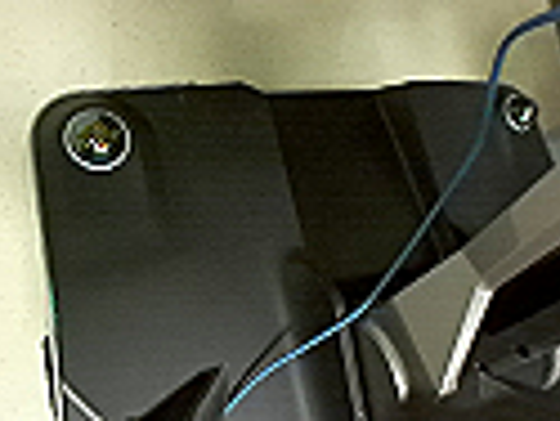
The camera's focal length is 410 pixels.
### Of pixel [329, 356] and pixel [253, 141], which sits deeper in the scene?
Pixel [253, 141], I'd say.

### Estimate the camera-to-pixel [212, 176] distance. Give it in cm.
About 38.8 centimetres.

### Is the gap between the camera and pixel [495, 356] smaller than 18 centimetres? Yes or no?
No.

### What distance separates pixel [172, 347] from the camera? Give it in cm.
Pixel [172, 347] sits about 34.3 centimetres away.

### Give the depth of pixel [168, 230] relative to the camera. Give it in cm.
The camera is 36.5 centimetres from pixel [168, 230].

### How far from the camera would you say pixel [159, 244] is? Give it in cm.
Roughly 36.0 centimetres from the viewpoint.

